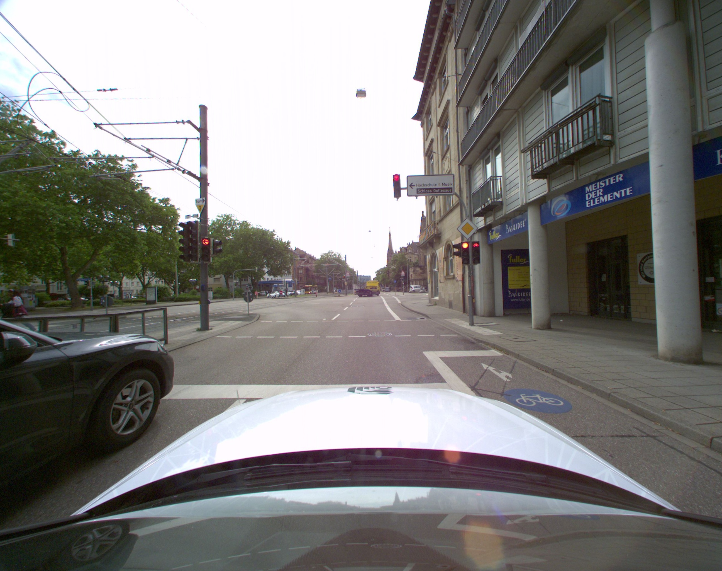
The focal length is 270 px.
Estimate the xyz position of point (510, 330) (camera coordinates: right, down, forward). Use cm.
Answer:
(445, 141, 831)

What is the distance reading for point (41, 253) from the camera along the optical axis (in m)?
35.5

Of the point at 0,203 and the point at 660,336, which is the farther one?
the point at 0,203

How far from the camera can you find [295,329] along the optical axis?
9.55 m

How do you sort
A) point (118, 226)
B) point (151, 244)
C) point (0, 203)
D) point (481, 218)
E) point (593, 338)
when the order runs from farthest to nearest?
point (151, 244)
point (118, 226)
point (0, 203)
point (481, 218)
point (593, 338)

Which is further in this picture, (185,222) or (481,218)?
(481,218)

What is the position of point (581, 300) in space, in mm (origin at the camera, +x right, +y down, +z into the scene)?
(9090, 696, 11418)

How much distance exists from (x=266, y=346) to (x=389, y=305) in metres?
17.2

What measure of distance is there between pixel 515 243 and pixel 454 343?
7.67m

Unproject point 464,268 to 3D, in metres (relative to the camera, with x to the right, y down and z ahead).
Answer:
(4.89, -0.78, 13.39)

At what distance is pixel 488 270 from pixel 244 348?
33.6 feet

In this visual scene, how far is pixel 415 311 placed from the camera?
1691 centimetres

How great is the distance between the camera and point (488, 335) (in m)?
7.74

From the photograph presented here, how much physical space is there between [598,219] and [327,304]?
1983cm

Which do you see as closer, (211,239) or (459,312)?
(211,239)

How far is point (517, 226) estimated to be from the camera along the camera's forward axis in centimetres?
953

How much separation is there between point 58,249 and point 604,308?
4794 cm

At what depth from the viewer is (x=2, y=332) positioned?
6.21 ft

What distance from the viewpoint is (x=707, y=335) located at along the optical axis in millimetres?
6527

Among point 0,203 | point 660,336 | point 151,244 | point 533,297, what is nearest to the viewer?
point 660,336

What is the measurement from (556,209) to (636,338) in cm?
370

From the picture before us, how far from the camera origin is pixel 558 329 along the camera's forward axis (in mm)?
7983

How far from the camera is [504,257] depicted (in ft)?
40.2
